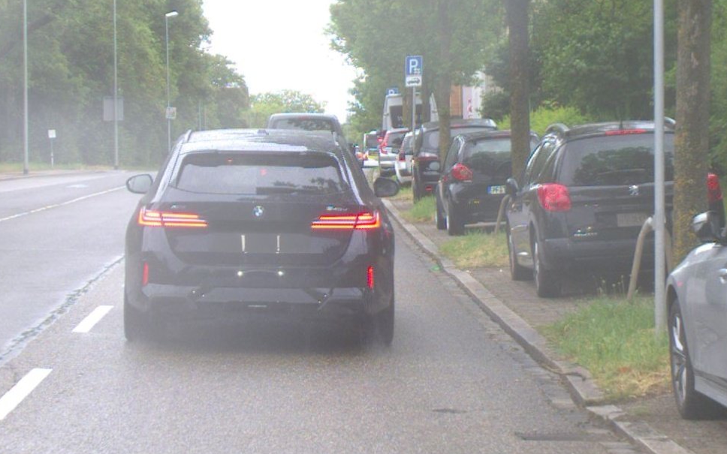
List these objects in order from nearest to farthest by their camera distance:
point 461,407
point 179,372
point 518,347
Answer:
point 461,407, point 179,372, point 518,347

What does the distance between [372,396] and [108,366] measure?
2514 millimetres

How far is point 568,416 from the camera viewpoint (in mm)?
14199

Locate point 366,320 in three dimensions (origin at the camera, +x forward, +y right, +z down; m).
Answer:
(16.99, 0.02, 0.61)

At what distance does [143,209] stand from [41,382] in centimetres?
201

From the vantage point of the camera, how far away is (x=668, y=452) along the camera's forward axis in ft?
40.7

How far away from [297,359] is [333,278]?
60cm

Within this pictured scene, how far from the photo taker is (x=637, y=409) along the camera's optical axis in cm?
1430

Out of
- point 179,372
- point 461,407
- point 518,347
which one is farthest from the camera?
point 518,347

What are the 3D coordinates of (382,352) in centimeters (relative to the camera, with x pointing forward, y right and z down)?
(1693, 13, 82)

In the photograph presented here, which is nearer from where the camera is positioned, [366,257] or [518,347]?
[366,257]

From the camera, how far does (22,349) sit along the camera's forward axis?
1703cm

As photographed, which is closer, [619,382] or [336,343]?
[619,382]

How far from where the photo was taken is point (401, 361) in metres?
16.9

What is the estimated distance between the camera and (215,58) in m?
16.8

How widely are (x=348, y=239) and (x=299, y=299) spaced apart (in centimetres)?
51

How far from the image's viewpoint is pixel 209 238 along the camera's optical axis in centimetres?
1679

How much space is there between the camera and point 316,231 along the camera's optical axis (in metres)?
16.9

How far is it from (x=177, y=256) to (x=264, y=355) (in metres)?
0.89

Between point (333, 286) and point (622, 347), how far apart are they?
6.47 feet

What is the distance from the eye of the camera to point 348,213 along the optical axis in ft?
55.1

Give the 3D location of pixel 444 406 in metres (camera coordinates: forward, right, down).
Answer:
(14.47, 0.45, 1.00)
